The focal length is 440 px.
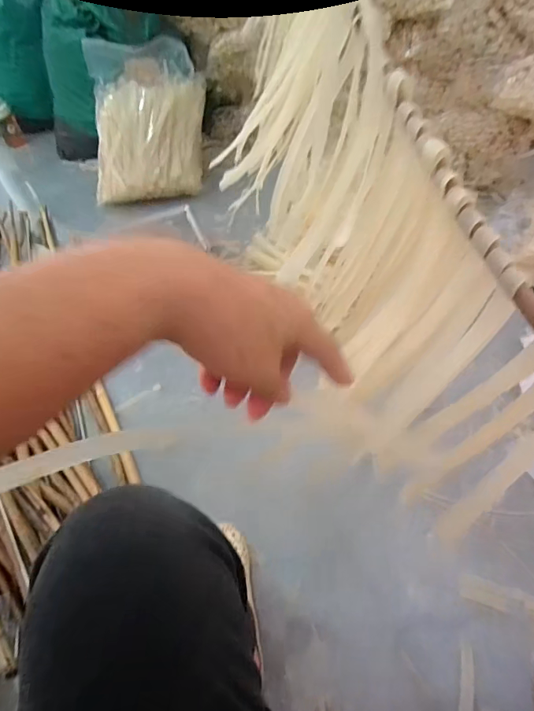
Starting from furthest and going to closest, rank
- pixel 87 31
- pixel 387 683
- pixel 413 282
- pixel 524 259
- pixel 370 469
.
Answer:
1. pixel 87 31
2. pixel 524 259
3. pixel 370 469
4. pixel 387 683
5. pixel 413 282

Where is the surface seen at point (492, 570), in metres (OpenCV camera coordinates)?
(0.363, 0.346, 0.703)

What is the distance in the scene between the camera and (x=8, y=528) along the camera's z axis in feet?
2.32

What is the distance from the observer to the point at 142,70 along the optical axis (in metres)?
1.43

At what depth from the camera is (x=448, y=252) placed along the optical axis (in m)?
0.38

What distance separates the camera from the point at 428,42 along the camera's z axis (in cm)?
124.6

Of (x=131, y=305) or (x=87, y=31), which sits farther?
(x=87, y=31)

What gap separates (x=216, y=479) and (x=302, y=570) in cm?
22.2

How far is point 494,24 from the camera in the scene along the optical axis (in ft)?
3.83

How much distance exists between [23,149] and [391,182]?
1985 millimetres

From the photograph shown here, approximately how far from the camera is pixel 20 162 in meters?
1.90

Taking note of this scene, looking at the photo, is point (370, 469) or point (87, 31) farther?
point (87, 31)

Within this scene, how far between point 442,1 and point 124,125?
0.96 m

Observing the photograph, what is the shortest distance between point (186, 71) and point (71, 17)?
425mm

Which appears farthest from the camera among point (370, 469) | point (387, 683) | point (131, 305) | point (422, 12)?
point (422, 12)

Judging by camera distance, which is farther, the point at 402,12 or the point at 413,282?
the point at 402,12

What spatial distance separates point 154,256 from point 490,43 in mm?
1464

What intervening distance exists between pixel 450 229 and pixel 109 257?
304 millimetres

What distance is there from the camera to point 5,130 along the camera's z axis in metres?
1.81

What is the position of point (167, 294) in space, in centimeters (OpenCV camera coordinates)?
(-4.2, -2.6, 18.4)

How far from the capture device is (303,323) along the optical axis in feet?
0.77

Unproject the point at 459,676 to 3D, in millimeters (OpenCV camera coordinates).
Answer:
(273, 457, 622)

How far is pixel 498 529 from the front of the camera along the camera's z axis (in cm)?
73.7
